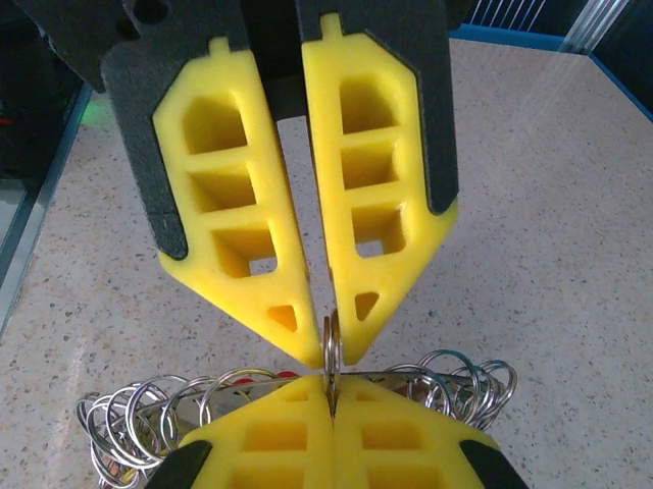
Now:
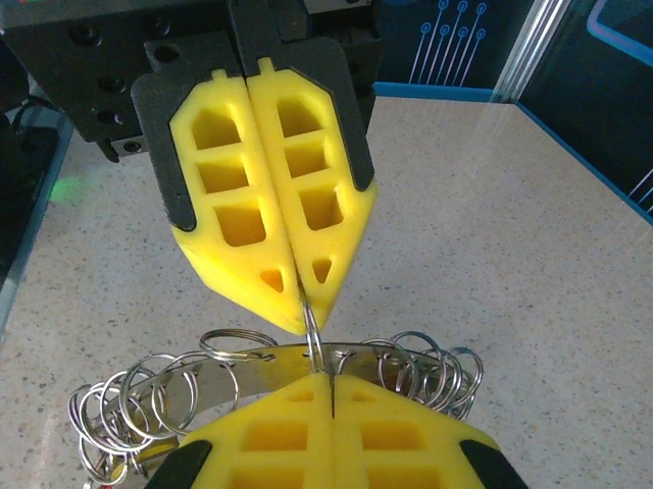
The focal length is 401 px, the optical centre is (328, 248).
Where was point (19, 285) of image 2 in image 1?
[48, 210]
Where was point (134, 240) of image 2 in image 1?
hidden
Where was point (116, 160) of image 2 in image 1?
moved
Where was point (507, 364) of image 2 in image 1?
[553, 340]
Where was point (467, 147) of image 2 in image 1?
[529, 100]
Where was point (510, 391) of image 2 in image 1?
[553, 370]
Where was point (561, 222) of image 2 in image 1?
[628, 193]
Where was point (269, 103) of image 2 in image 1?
moved
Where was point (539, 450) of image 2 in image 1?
[578, 435]
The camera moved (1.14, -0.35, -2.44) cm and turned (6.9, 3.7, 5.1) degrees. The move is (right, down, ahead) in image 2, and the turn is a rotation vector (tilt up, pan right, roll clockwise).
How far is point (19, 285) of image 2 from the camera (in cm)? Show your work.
In image 1: (48, 210)
Lens distortion: small
Without the rotation = (48, 210) rotated by (-6.9, -3.7, -5.1) degrees = (8, 285)
Parallax in x = 8 - 19 = -11 px
Pixels from centre = 8 - 328 = -320 px
Depth = (focal length · move right - pixels from centre · move ahead) / parallax = (401 · 1.14 - (-320) · (-2.44)) / (-11) = (457.14 - 780.8) / (-11) = -323.66 / (-11) = 29.4 cm
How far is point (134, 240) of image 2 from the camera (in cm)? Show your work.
In image 1: hidden, so can't triangulate
Depth ≈ 35.5 cm
